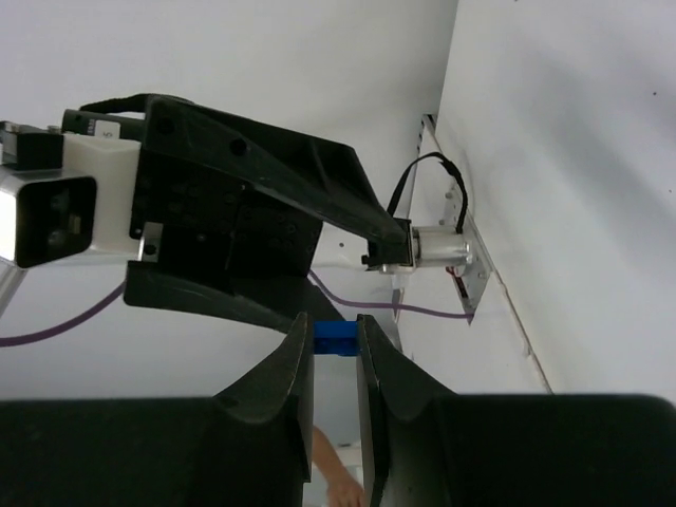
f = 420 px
Could you estimate how far point (597, 115) is from the camera in mm? Answer in JSON.
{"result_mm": 346}

Camera-to-point (155, 322) range in mm? Answer in JSON.
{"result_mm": 1210}

i need the depth for point (515, 17)
Use mm. Answer in JSON.
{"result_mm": 467}

Which is farther out, point (623, 259) or point (339, 187)? Answer in JSON.
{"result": "point (623, 259)"}

